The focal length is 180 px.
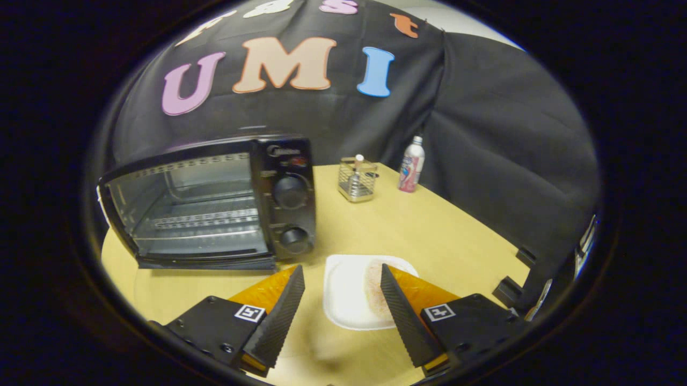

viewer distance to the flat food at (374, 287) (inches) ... 8.4
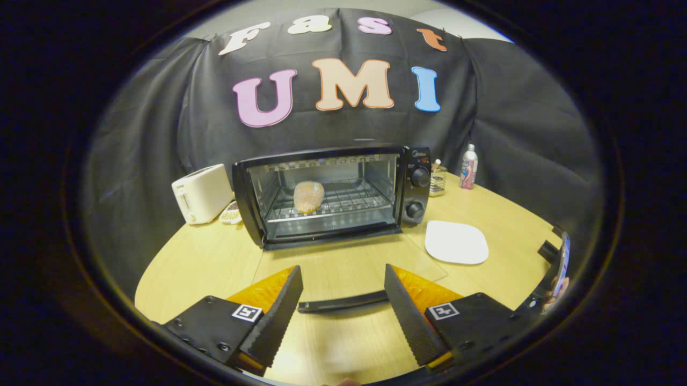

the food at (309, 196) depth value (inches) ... 12.4
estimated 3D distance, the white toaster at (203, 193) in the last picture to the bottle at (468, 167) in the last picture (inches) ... 35.6
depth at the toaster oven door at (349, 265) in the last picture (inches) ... 11.2
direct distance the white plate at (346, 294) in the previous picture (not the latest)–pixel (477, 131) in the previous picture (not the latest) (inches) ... 34.4
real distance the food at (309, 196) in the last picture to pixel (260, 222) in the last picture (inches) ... 4.1
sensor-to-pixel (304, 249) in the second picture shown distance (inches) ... 13.2
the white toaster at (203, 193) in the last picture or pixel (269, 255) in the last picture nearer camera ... pixel (269, 255) in the last picture
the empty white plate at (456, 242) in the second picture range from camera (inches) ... 11.9
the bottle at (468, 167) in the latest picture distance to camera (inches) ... 21.0
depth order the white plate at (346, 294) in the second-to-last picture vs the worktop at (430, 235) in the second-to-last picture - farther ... worktop
